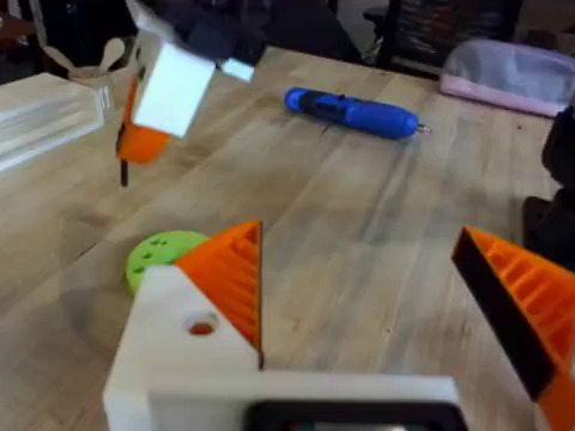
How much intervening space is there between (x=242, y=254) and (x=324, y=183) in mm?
422

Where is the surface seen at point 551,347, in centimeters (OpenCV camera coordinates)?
(6.9, 3.5, 11.9)

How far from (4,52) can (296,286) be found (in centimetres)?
400.2

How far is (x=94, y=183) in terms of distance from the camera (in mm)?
506

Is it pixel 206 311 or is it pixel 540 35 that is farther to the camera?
pixel 540 35

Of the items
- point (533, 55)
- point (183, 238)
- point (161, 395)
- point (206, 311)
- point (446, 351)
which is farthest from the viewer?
point (533, 55)

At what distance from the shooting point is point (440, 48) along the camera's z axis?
195.5 centimetres

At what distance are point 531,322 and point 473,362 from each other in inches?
10.16

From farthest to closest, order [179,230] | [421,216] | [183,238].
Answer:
[421,216]
[179,230]
[183,238]

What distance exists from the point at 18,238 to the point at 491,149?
2.129ft

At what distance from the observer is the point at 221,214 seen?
47.9 cm

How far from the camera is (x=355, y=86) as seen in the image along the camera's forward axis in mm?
861

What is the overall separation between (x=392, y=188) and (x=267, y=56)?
1.793ft

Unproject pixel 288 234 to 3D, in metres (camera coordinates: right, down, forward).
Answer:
(0.000, 0.020, 0.464)

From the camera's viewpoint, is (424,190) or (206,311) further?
(424,190)

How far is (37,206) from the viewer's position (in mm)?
459

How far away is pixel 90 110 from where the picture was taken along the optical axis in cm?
61.2

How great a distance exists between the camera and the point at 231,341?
0.104 m

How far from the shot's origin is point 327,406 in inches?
3.34

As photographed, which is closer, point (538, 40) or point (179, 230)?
point (179, 230)

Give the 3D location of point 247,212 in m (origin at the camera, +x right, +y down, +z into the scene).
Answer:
(-0.045, -0.003, 0.489)

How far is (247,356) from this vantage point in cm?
10.0

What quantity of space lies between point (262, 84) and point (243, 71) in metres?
0.597
